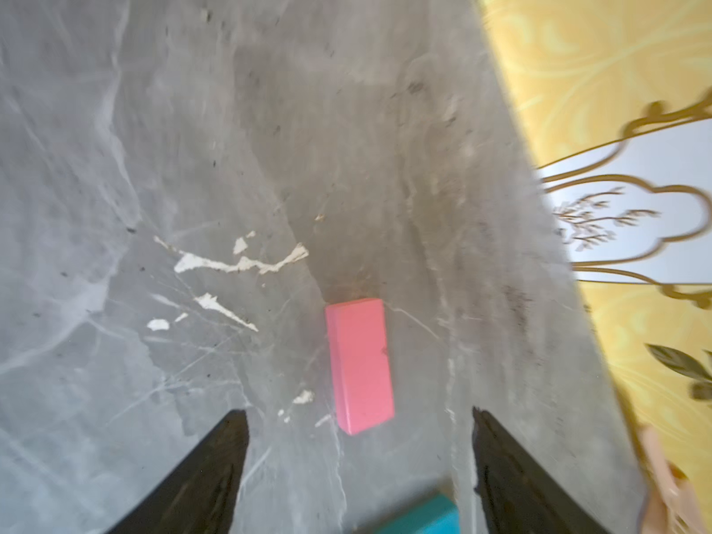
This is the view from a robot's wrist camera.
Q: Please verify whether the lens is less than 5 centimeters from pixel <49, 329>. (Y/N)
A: N
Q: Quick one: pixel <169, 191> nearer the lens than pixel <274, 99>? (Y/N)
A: Y
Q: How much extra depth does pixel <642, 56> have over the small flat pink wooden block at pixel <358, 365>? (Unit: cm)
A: approximately 5.0 centimeters
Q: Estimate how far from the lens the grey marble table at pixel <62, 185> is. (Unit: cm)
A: approximately 11.4 centimeters
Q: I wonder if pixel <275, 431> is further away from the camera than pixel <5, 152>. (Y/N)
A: Y
